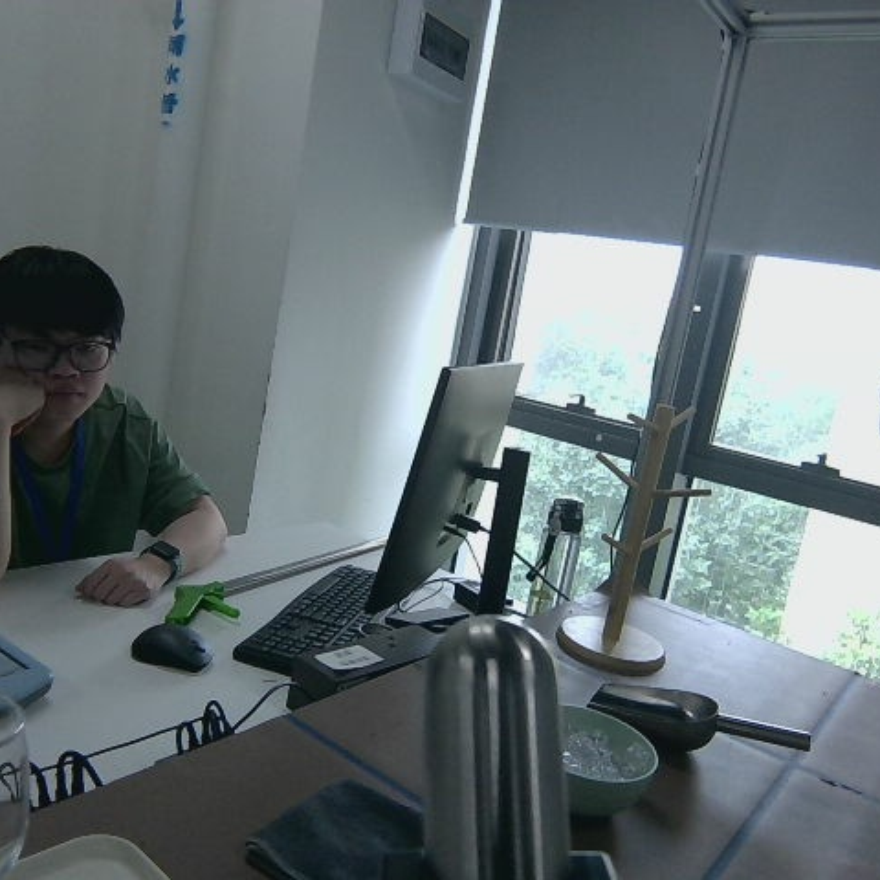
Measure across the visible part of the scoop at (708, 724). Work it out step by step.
True size ≈ 22.6 cm
Opposite edges: (589, 704), (809, 741)
Size in the image = √((809 − 589)² + (741 − 704)²) = 223 px
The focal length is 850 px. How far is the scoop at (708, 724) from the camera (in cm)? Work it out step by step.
Depth = focal length × true size ÷ size in the image = 850 × 22.6 ÷ 223 = 86.1 cm
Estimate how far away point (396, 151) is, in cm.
252.9
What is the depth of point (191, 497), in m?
1.545
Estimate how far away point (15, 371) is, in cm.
127.1
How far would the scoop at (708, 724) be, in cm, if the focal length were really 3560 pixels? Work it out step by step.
Depth = focal length × true size ÷ size in the image = 3560 × 22.6 ÷ 223 = 360.8 cm
